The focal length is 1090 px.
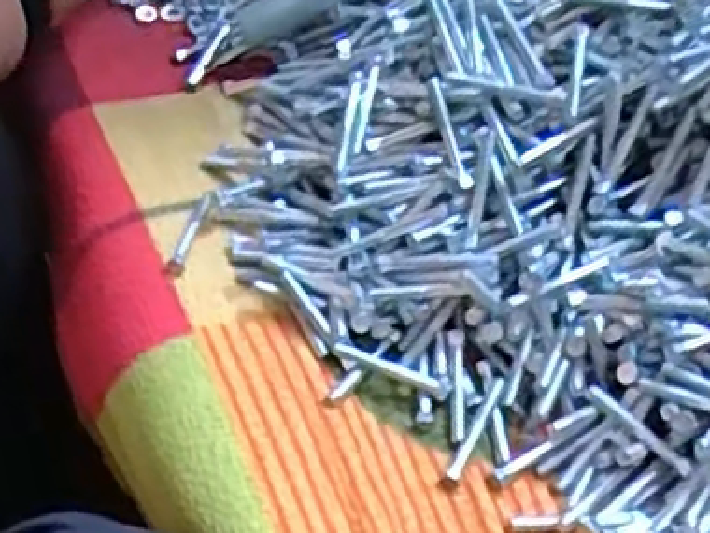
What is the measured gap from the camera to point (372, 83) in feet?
1.898

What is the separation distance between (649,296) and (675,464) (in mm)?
75

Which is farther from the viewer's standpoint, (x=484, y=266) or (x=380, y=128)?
(x=380, y=128)

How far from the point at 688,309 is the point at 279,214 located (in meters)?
0.204

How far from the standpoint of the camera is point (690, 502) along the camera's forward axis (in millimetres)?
478

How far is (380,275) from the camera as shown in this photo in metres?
0.538

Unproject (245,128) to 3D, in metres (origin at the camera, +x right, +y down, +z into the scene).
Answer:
(-0.065, -0.079, 0.632)

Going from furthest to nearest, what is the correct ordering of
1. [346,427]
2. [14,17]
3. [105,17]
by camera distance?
[105,17] > [14,17] > [346,427]

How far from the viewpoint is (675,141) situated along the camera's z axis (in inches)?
21.55

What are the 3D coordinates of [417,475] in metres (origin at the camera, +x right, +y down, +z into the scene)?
(0.027, 0.096, 0.498)

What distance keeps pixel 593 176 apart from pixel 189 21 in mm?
287

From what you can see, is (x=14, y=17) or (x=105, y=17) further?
(x=105, y=17)

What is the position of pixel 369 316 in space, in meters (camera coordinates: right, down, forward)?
(0.005, 0.025, 0.532)

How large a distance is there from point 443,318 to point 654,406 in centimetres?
10.4

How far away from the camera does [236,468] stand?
47.2 cm

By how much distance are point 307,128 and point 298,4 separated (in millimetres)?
75

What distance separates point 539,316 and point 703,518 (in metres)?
0.113

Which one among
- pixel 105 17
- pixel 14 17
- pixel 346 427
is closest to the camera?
pixel 346 427

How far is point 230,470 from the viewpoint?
1.544ft

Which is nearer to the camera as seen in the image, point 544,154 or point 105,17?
point 544,154

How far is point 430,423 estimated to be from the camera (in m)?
0.513

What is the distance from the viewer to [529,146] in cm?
55.4

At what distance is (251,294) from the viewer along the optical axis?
1.777 ft
